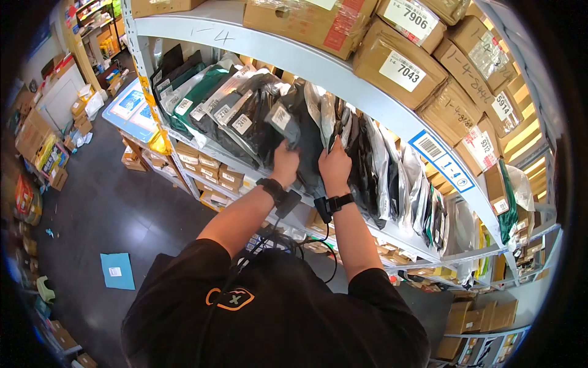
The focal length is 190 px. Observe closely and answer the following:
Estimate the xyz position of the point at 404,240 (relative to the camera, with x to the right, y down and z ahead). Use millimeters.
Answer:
(531, 250, 655)

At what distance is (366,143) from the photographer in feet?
1.744

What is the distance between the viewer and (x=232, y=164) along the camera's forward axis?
23.61 inches

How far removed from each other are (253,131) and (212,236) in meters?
0.312

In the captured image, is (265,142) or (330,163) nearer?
(330,163)

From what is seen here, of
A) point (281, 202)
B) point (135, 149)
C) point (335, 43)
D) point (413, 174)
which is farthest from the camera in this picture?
point (135, 149)

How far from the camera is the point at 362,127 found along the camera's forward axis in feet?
1.798

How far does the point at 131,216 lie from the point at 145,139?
0.913 m

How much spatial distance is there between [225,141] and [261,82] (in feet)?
0.833

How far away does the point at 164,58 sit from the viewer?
1.369ft

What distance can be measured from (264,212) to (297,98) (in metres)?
0.322

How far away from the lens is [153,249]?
1140 millimetres

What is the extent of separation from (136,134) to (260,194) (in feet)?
2.304

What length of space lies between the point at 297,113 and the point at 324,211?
274mm

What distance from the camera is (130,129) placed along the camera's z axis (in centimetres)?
64.9

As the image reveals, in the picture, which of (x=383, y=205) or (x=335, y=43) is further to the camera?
(x=383, y=205)

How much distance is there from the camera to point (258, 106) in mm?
534

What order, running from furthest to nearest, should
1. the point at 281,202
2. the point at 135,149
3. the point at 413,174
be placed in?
1. the point at 135,149
2. the point at 413,174
3. the point at 281,202

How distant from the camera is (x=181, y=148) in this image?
2.327 feet

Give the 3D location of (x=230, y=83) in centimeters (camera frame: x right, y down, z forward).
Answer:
(-15.9, -30.7, 51.2)

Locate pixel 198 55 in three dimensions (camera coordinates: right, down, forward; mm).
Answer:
(-320, -485, 546)

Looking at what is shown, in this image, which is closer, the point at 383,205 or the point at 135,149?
the point at 383,205

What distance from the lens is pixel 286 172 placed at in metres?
0.465
